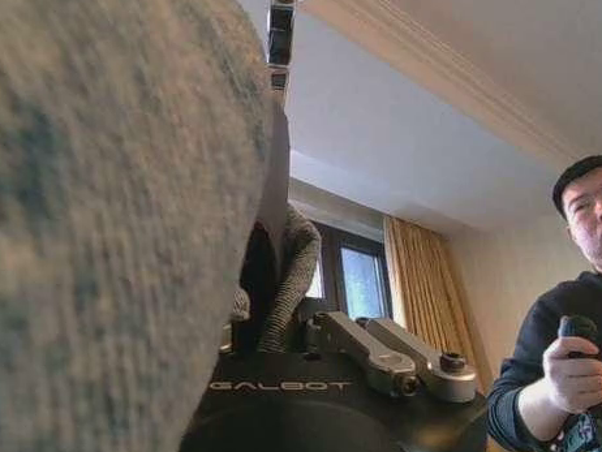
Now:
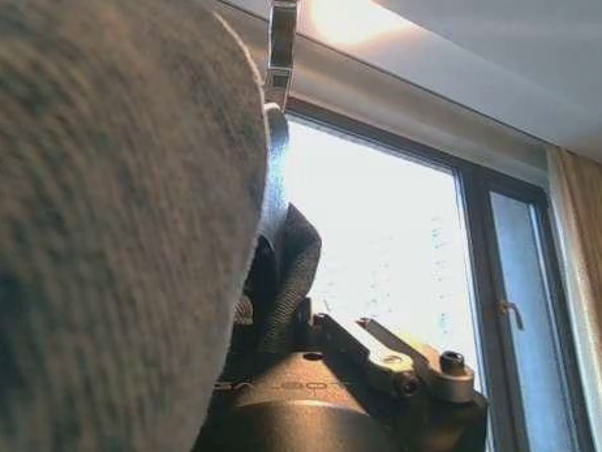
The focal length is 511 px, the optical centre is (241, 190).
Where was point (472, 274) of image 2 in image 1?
hidden
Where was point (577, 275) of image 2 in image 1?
[402, 317]
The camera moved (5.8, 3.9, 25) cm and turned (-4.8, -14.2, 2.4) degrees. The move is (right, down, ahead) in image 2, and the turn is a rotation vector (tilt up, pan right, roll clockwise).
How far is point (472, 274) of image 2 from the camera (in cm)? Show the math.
In image 1: hidden, so can't triangulate
Depth ≈ 225.5 cm
